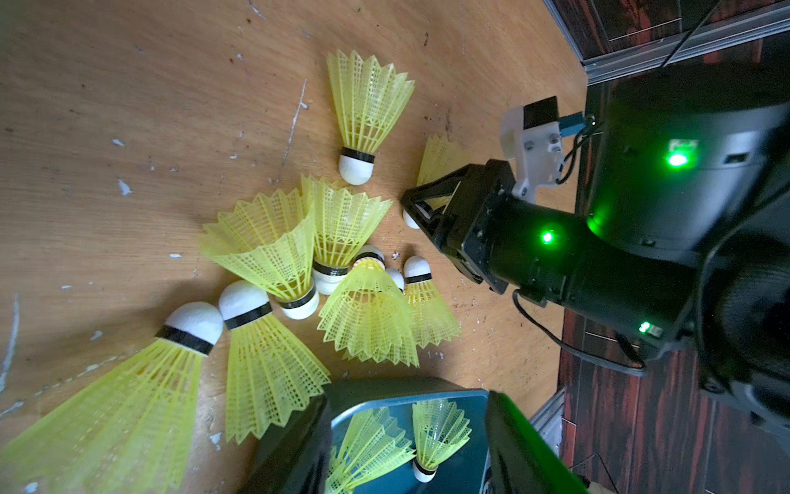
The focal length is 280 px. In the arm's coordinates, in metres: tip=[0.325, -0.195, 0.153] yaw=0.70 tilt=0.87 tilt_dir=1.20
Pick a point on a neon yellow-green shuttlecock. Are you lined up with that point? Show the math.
Neon yellow-green shuttlecock: at (278, 374)
Spot straight below the gripper: (269, 321)
Offset right in the image ≈ -0.002 m
Offset up in the image ≈ -0.026 m
Image right, in the arm's axes = (cos(yaw), sin(yaw)) = (cos(0.70), sin(0.70)) = (0.765, 0.644)
Image up, in the arm's axes = (-sin(yaw), cos(yaw)) = (-0.644, 0.765)
Move = offset right × image right + offset up × image up = -0.002 × (0.765, 0.644) + (-0.026) × (-0.644, 0.765) = (0.015, -0.021) m
Target = tip + move = (0.325, -0.195) + (0.015, -0.021) = (0.340, -0.216) m
Distance to move = √(0.015² + (-0.021)²) = 0.026 m
Lined up (within 0.02 m)? 0.026 ≥ 0.02, so no
